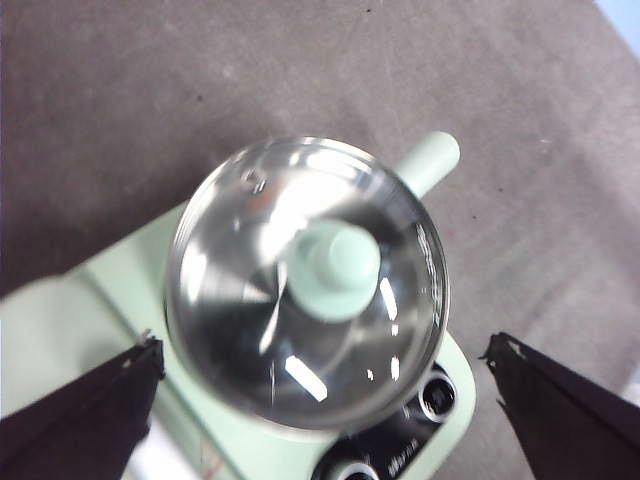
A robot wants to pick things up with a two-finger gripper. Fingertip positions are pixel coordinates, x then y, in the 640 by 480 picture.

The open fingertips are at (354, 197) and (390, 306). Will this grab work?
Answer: No

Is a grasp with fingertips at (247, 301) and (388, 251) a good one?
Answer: Yes

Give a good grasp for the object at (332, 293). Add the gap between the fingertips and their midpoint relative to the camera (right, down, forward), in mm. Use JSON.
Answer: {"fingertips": [[302, 206], [342, 340]], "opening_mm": 72, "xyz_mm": [-3, 17, 233]}

